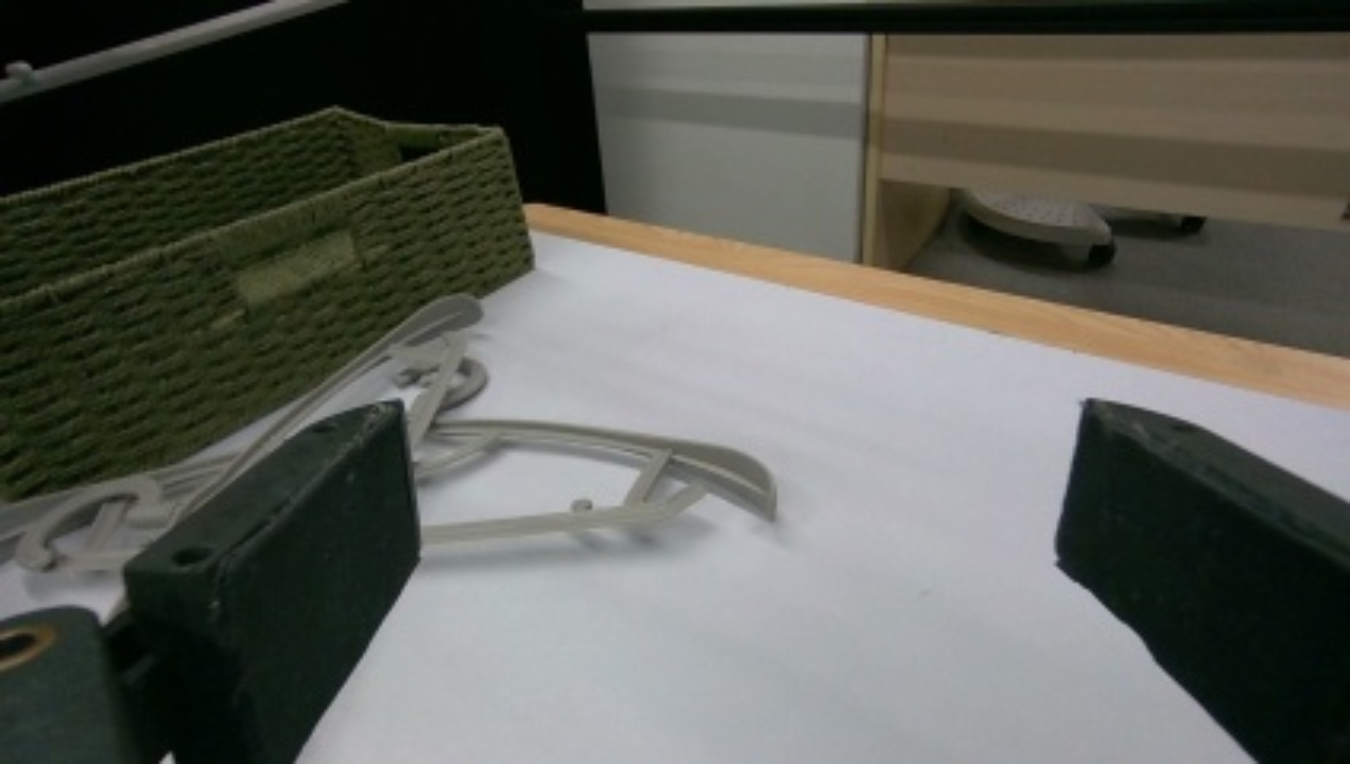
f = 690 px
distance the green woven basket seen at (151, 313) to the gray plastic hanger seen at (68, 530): 12 cm
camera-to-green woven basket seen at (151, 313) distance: 39 cm
